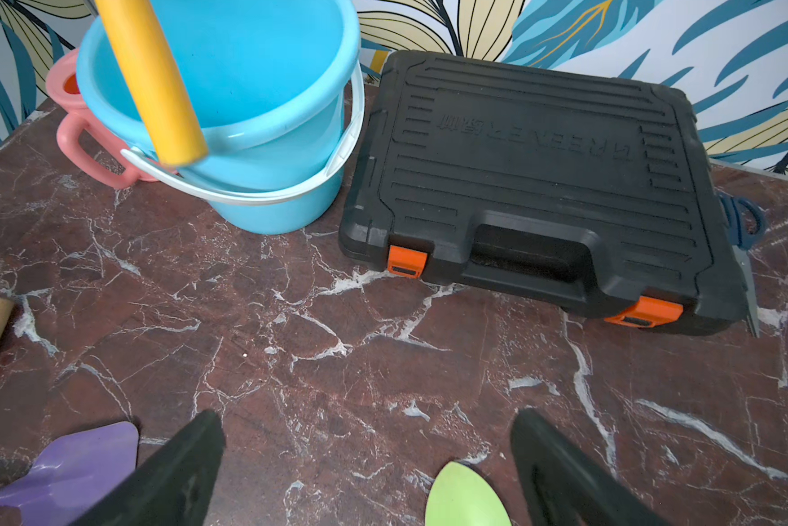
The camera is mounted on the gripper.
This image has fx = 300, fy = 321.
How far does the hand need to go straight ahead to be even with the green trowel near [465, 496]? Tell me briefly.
That'd be 8.5 cm.
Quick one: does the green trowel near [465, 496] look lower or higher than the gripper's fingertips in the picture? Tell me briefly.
In the picture, the green trowel near [465, 496] appears lower than the gripper's fingertips.
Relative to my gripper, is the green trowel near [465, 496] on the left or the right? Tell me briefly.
Right, no doubt.
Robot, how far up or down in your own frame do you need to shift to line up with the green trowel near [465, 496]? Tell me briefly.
The green trowel near [465, 496] is 20.7 cm down.
